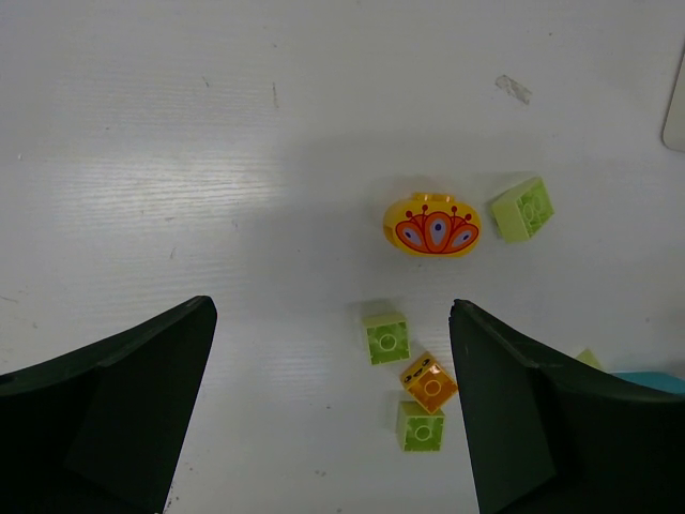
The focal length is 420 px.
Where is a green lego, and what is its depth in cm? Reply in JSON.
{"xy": [521, 209], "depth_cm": 29.4}
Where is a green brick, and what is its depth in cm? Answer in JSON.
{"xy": [420, 428], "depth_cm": 32.5}
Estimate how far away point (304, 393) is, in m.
0.329
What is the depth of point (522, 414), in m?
0.082
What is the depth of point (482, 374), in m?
0.108
